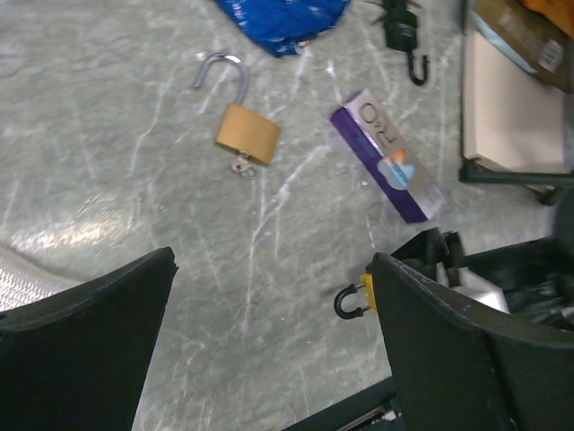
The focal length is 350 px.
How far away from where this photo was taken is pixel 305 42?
0.457m

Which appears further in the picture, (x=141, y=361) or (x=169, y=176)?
(x=169, y=176)

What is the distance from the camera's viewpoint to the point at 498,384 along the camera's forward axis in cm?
6.1

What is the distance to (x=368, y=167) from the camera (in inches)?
18.73

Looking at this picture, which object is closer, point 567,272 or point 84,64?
point 567,272

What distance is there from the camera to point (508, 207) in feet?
1.977

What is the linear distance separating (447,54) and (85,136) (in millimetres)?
564

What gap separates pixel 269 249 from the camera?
0.408m

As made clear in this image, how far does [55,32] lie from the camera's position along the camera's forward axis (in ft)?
1.121

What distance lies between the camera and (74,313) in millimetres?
82

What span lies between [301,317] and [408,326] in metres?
0.322

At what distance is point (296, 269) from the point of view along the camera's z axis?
0.419 m

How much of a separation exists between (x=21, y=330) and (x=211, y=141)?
346 mm

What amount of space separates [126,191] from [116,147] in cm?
4.6

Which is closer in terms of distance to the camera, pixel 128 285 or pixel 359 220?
pixel 128 285

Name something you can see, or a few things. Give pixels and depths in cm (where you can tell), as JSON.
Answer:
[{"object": "yellow padlock", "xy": [367, 291]}, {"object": "purple box", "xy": [388, 157], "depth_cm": 45.1}]

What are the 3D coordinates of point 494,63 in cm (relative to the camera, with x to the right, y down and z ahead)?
(35.4, -26.2, 58.9)

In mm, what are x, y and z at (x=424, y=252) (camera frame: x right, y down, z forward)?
(129, 33, 326)
